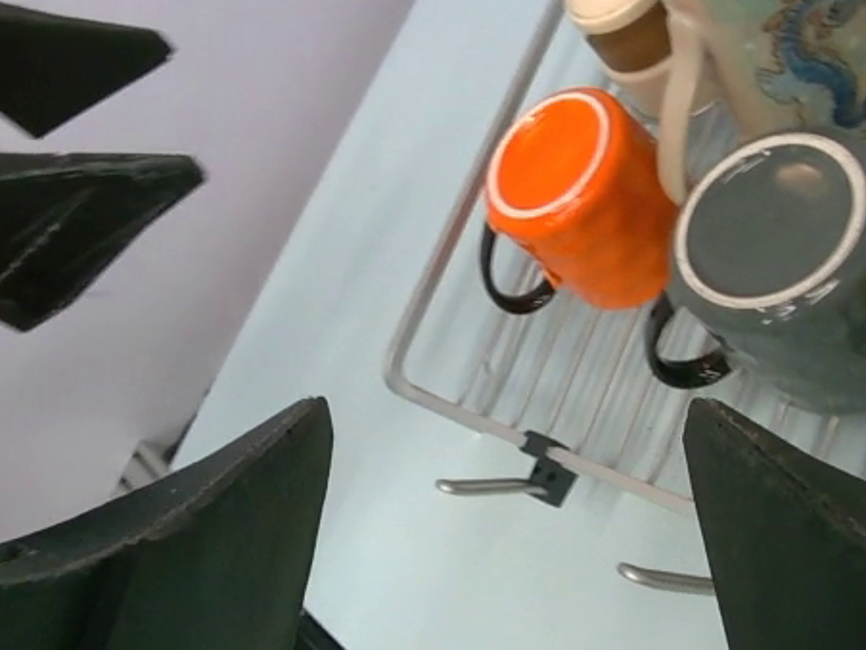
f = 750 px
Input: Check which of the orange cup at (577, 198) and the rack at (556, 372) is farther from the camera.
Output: The rack
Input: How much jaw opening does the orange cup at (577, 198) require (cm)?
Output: 8.5 cm
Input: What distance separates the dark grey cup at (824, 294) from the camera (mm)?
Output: 243 mm
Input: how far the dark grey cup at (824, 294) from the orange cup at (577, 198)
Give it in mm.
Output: 127 mm
